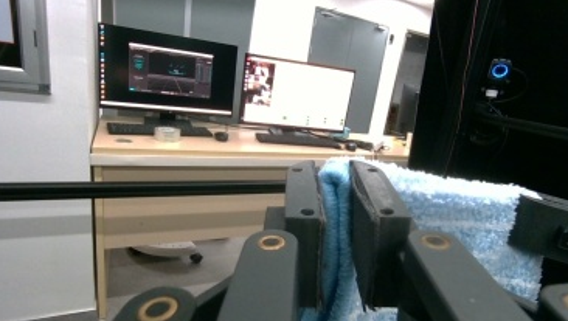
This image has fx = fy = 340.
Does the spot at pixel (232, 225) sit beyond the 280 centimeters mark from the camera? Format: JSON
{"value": false}

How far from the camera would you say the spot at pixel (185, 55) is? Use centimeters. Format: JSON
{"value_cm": 160.3}

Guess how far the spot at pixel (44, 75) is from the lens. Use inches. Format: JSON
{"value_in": 41.4}

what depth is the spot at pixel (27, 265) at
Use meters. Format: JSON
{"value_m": 1.193}

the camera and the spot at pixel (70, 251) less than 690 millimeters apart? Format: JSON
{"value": false}

